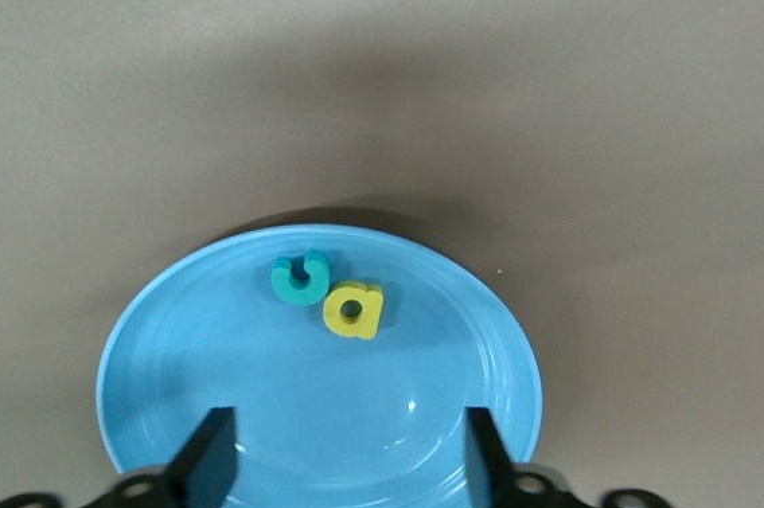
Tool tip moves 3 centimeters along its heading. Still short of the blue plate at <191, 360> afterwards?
Yes.
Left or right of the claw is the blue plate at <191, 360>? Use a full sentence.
In this image, the blue plate at <191, 360> sits on the gripper's left.
